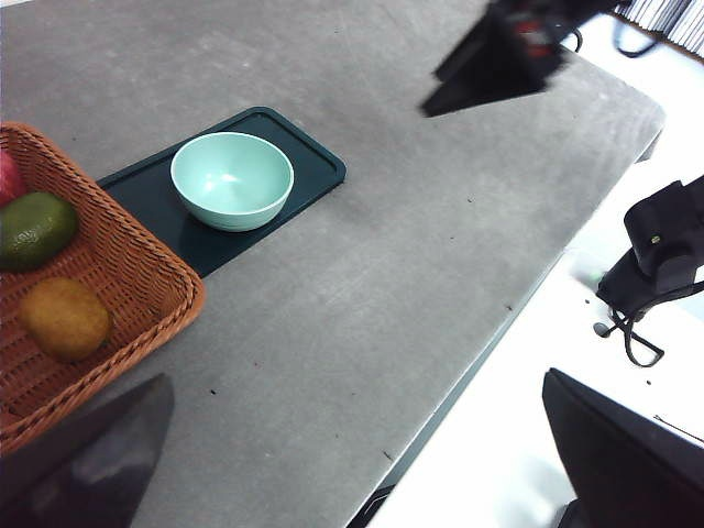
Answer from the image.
(1) How much more must the gripper move forward for its fingers to be level with the basket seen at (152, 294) (millimetres)?
Solution: Approx. 302 mm.
(2) Left of the end effector or right of it, where's the basket?
Solution: The answer is left.
